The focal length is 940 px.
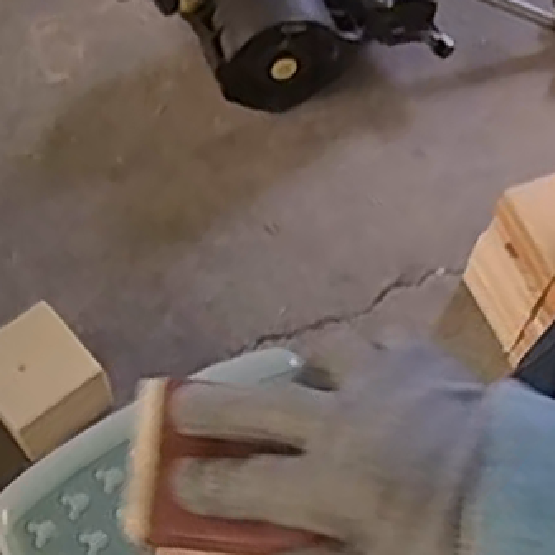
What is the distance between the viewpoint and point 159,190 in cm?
101.7

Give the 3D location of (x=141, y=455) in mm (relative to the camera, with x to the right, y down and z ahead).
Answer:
(-59, 78, 406)

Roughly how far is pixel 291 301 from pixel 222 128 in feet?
0.75

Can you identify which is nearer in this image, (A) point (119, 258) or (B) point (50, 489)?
(B) point (50, 489)

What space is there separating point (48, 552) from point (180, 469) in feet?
0.53

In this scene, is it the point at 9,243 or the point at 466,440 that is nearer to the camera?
the point at 466,440

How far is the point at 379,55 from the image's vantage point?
1.13 m

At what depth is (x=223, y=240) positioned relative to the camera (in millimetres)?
993

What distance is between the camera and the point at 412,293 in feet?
3.15

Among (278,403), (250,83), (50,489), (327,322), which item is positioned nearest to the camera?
(278,403)

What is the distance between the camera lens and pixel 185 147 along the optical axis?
41.25 inches

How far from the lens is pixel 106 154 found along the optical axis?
1.05 metres

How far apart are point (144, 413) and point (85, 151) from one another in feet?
2.25

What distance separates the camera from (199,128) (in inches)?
41.90

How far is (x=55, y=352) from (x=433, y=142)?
19.19 inches

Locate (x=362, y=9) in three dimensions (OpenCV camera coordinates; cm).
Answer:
(9.2, -29.4, 106.1)

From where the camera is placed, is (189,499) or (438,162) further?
(438,162)

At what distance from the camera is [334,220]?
100.9cm

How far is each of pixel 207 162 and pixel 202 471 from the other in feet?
2.22

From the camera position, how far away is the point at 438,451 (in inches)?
13.91

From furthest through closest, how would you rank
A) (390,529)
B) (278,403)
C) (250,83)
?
(250,83)
(278,403)
(390,529)

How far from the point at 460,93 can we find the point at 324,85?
6.09 inches

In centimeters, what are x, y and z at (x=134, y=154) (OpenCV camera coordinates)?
(-15.8, -13.6, 104.2)
